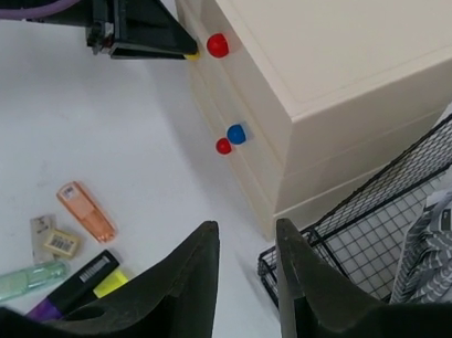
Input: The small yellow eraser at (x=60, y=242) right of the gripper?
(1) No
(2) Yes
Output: 1
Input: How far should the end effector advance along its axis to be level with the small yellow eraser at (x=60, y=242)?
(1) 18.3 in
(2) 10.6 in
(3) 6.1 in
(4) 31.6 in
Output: 3
